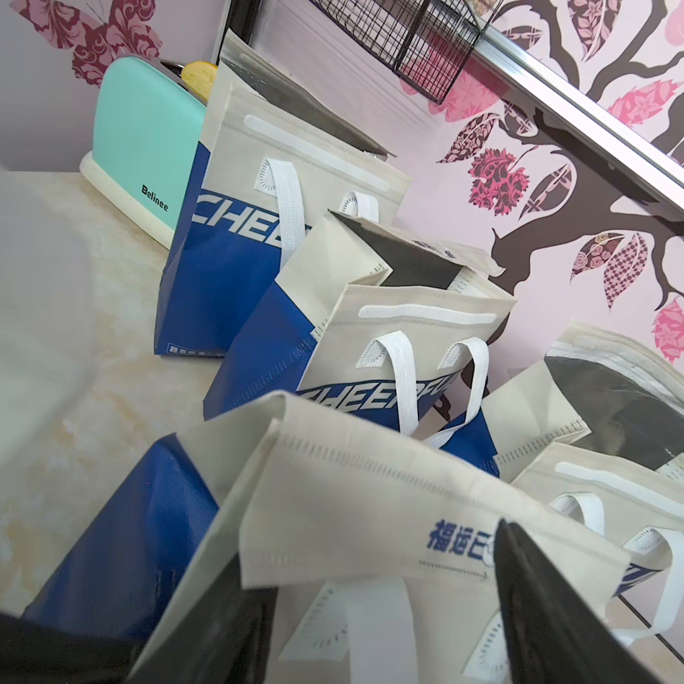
The off-center distance of the white handle at (x=477, y=347) from the gripper centerline is seven centimetres to the right.
The gripper's remaining advance to be level with the white handle at (x=477, y=347) is twenty-two centimetres.
The along-axis distance from the fingertips to the bag at (x=378, y=309) works out to eighteen centimetres.
